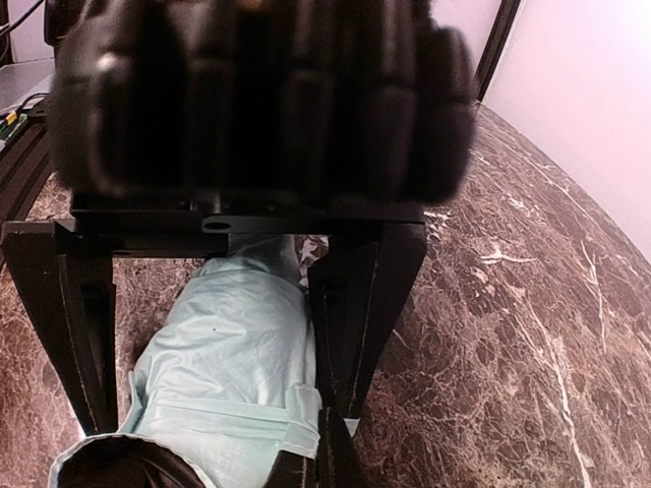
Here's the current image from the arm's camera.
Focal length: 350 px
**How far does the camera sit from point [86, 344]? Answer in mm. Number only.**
87

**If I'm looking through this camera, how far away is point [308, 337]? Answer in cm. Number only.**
12.2

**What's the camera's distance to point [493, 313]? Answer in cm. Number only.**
21.5

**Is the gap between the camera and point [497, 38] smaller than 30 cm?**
nope

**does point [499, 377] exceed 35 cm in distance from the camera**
nope

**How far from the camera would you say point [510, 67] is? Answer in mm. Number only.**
619

